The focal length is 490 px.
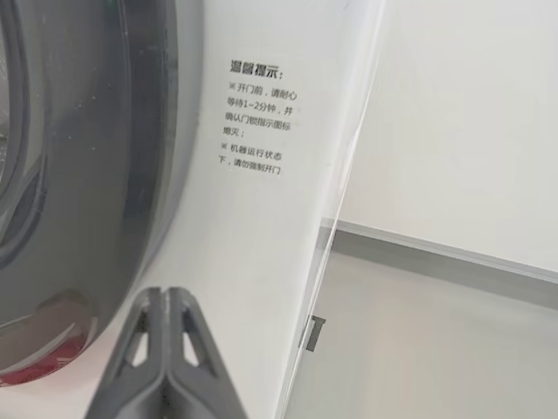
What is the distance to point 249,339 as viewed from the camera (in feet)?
0.973

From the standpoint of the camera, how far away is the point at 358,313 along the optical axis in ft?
3.074

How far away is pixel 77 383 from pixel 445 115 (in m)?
0.738

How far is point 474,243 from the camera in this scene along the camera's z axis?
0.970 meters

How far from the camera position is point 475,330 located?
93.5 centimetres

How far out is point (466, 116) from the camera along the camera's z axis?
2.920 ft

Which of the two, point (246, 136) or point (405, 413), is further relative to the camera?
point (405, 413)

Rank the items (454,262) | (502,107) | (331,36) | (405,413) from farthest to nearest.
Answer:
(454,262)
(502,107)
(405,413)
(331,36)

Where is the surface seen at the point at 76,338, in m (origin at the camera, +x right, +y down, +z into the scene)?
(-0.115, 0.073, 0.259)

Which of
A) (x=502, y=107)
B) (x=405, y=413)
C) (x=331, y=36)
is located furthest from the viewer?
(x=502, y=107)

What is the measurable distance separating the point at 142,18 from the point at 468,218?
2.784 feet

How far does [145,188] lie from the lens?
22.2 centimetres

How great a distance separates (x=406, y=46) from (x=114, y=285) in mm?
734

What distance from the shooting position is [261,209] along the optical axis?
26.2 cm

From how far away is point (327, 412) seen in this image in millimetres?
694

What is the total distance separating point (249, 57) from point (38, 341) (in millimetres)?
195

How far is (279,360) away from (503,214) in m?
0.740

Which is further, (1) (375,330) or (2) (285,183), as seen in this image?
(1) (375,330)

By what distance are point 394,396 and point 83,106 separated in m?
0.679

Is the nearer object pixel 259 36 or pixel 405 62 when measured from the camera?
pixel 259 36

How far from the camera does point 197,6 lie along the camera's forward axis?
0.222 metres

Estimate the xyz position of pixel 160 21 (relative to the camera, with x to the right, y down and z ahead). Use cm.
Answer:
(-4.6, -7.2, 19.5)

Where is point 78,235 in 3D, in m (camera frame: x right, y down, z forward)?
(-0.100, 0.011, 0.234)
